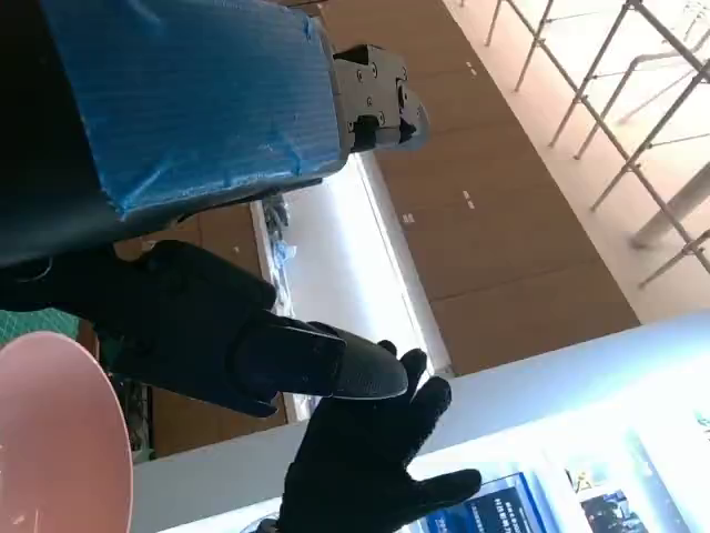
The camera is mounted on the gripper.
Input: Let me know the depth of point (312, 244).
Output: 230.4 centimetres
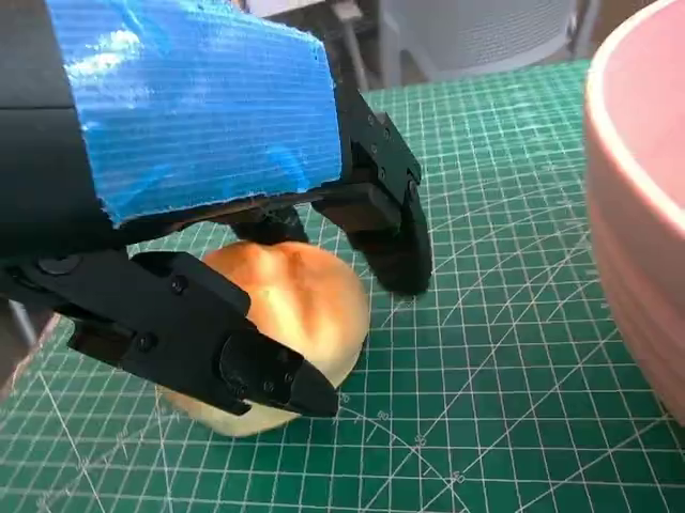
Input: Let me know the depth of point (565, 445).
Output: 13.0 centimetres
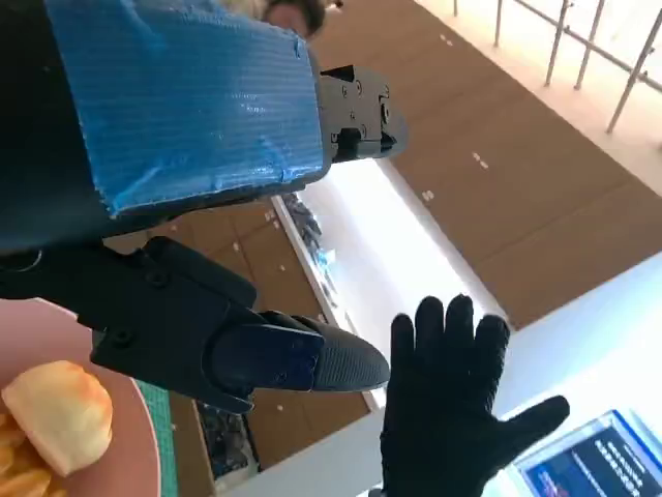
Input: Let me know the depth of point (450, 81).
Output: 242.4 centimetres
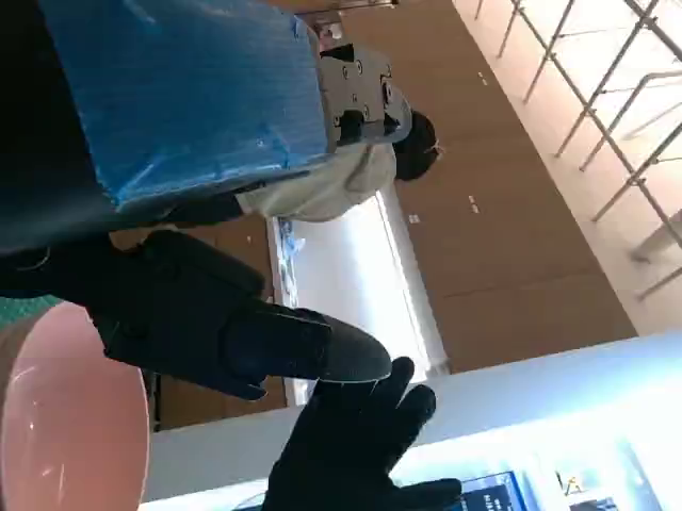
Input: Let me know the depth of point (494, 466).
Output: 106.4 centimetres
